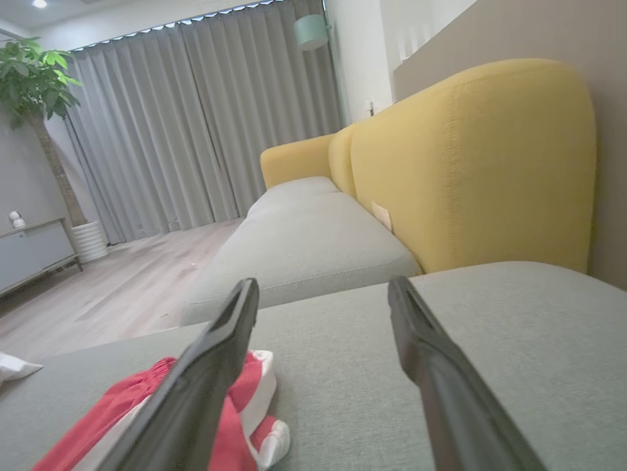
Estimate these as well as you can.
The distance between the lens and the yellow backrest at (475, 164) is 2 ft.
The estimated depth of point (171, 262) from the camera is 8 ft.
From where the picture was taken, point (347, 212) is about 4 ft away.
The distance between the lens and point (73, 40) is 11 ft.
